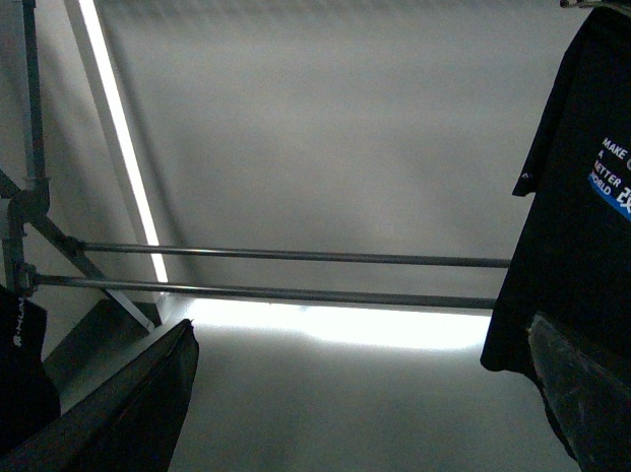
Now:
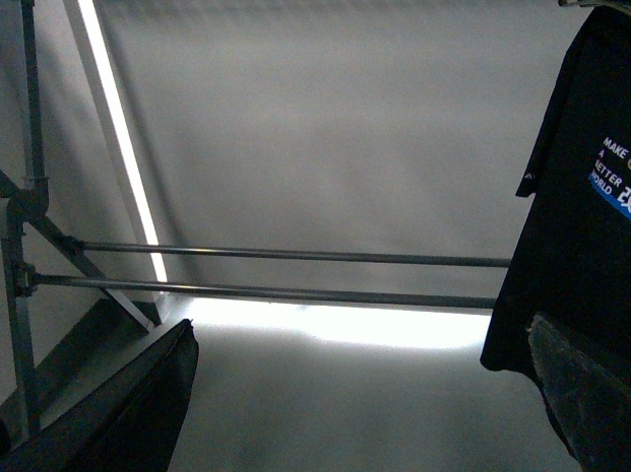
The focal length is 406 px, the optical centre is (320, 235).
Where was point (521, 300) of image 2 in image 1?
[521, 301]
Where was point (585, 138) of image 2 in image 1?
[584, 138]
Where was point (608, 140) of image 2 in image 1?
[607, 141]
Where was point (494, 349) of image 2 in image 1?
[494, 350]
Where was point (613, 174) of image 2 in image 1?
[612, 174]
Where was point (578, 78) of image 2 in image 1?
[578, 78]
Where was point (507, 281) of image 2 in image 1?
[507, 281]
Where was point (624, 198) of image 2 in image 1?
[623, 198]
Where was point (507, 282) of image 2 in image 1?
[507, 283]
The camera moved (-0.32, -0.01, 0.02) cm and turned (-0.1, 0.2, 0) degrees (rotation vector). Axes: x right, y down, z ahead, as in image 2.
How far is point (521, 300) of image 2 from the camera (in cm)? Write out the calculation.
In image 1: (521, 301)
Lens distortion: small
With the camera's turn undone = (521, 301) rotated by (0.1, -0.2, 0) degrees = (519, 300)
Disparity in x = 519 - 521 = -2 px, too small to triangulate
Estimated depth: about 81.6 cm
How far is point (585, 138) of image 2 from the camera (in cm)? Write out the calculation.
In image 1: (584, 138)
Lens distortion: small
With the camera's turn undone = (584, 138) rotated by (0.1, -0.2, 0) degrees = (582, 137)
Disparity in x = 582 - 585 = -3 px, too small to triangulate
Estimated depth: about 66.8 cm
